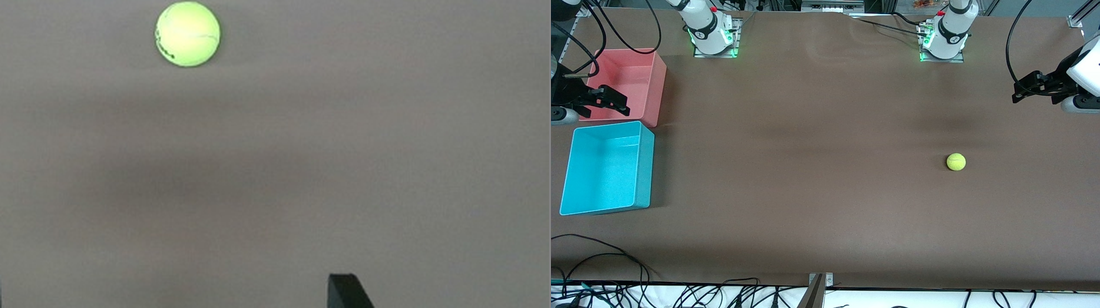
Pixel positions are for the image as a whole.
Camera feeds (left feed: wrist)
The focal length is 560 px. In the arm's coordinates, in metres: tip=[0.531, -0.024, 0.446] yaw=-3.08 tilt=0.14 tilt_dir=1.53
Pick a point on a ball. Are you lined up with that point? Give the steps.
Ball: at (188, 34)
Where the gripper would land: (195, 47)
Error right in the image ≈ -0.006 m
Error up in the image ≈ 0.013 m
Image right, in the arm's axes = (cos(yaw), sin(yaw)) = (cos(-3.08), sin(-3.08)) = (-0.998, -0.062)
Image up, in the arm's axes = (-sin(yaw), cos(yaw)) = (0.062, -0.998)
Move = error right × image right + error up × image up = -0.006 × (-0.998, -0.062) + 0.013 × (0.062, -0.998) = (0.007, -0.013) m
Goal = tip + move = (0.531, -0.024) + (0.007, -0.013) = (0.538, -0.037) m
Distance to move = √(0.007² + (-0.013)²) = 0.015 m
Lined up (within 0.02 m)? 0.015 < 0.02, so yes
